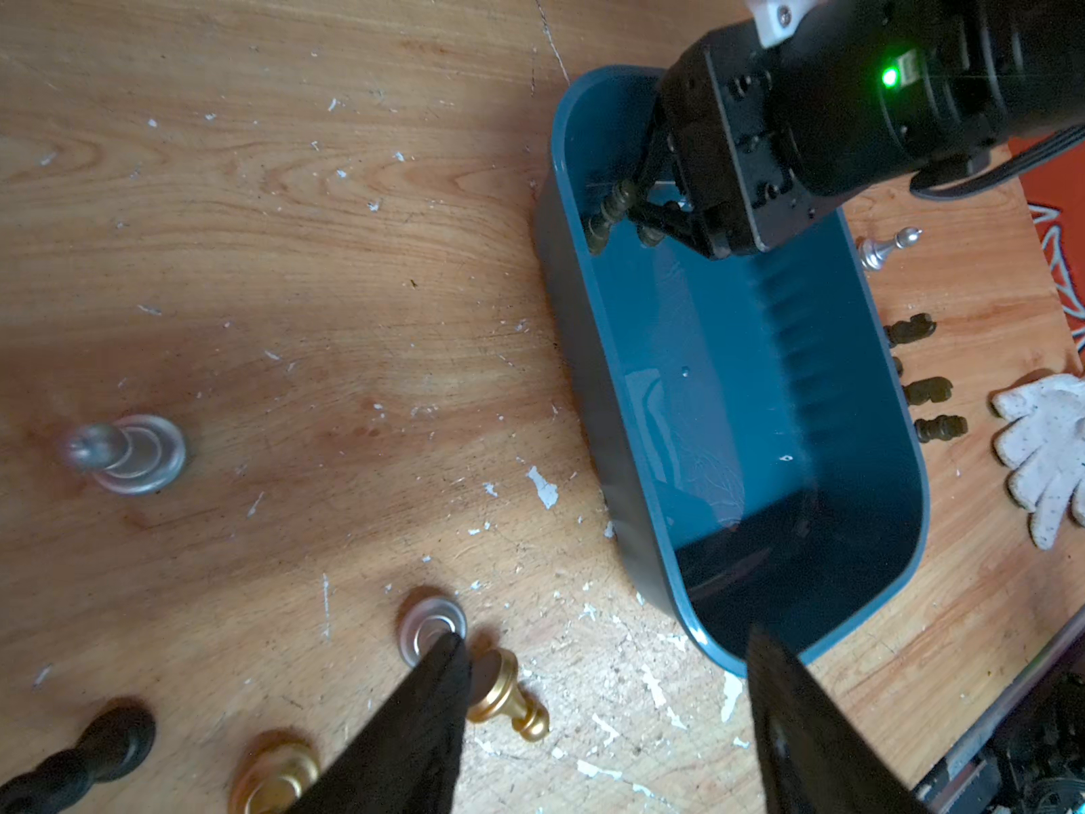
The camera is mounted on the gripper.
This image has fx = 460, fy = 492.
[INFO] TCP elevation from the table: 12 centimeters.
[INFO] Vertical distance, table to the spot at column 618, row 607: 0 centimeters.
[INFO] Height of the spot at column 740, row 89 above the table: 11 centimeters.
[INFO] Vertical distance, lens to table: 21 centimeters.
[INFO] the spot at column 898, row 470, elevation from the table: 6 centimeters.
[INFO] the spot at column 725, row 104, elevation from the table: 11 centimeters.
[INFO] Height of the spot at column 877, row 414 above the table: 5 centimeters.
